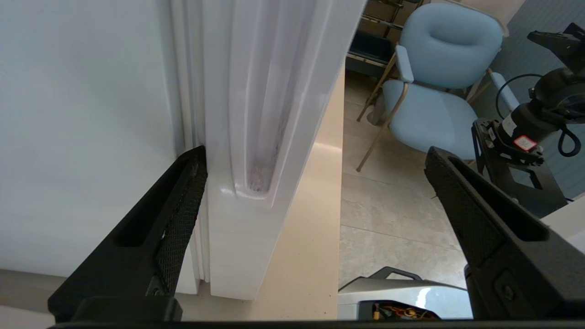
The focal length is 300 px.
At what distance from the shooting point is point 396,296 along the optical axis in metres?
1.11

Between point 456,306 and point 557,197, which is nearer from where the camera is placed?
point 557,197

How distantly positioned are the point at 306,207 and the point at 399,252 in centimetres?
134.9

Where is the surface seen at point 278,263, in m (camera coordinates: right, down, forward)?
(-0.017, 0.100, 0.311)

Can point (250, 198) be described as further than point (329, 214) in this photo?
No

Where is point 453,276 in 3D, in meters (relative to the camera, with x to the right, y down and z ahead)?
(0.826, 0.560, 1.530)

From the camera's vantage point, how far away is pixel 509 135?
66.5cm

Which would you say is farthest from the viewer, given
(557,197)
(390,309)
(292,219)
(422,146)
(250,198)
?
(422,146)

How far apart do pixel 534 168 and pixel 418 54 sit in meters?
1.03

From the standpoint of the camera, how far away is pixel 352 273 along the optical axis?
1.41 metres

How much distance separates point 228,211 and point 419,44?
1.61m

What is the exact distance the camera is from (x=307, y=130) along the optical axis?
0.360ft

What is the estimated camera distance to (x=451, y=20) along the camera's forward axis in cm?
140.4

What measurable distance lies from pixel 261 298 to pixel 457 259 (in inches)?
64.42

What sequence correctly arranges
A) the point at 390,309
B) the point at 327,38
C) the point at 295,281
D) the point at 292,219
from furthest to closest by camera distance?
the point at 390,309, the point at 292,219, the point at 295,281, the point at 327,38

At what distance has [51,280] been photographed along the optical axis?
0.26 m

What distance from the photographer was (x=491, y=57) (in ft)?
4.96

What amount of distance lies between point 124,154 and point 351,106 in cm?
210.5

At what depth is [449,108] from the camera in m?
1.55

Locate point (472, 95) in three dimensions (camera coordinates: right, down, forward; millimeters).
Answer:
(1028, -417, 1705)

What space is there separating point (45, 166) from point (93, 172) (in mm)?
23

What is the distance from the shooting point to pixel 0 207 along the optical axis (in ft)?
0.58
